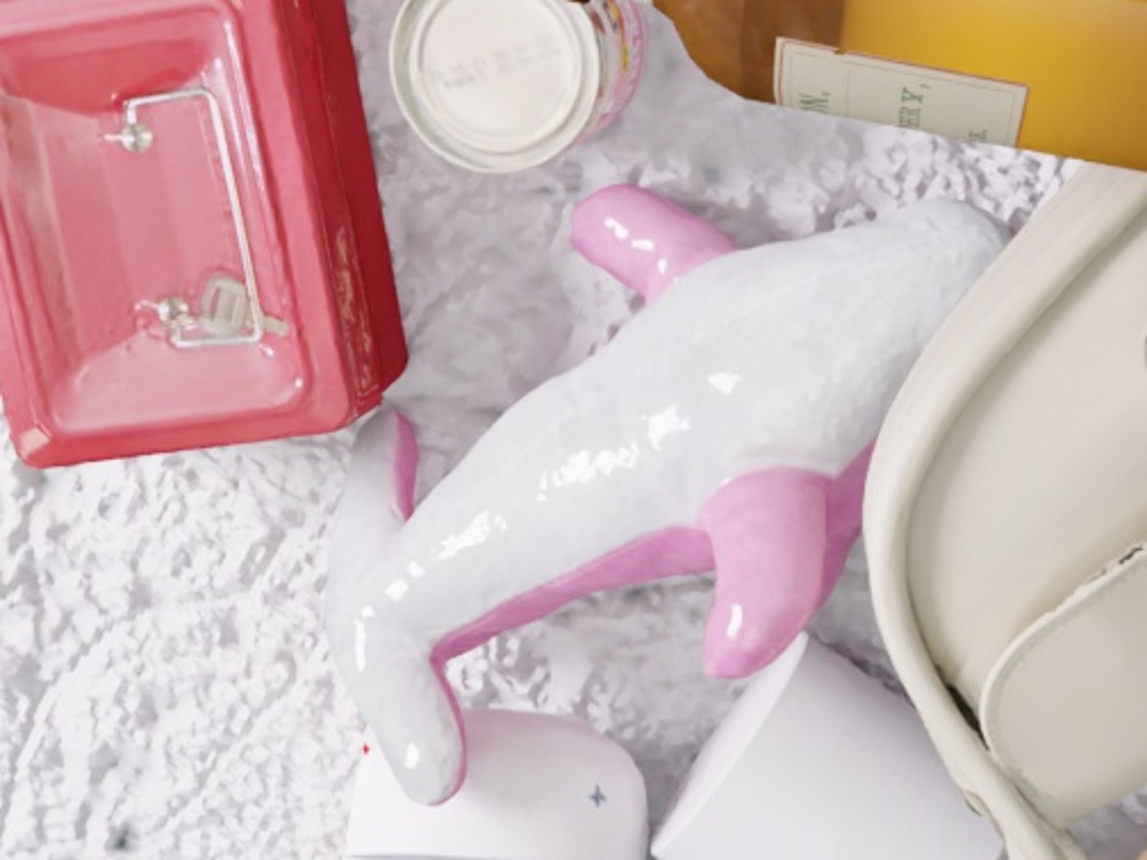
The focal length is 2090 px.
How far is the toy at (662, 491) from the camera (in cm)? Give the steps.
Edges: (406, 794), (1001, 230)
Actual size ≈ 26.8 cm
Size in the image = √((1001 − 406)² + (794 − 230)²) = 820 px
Depth = focal length × actual size ÷ size in the image = 2090 × 26.8 ÷ 820 = 68.3 cm
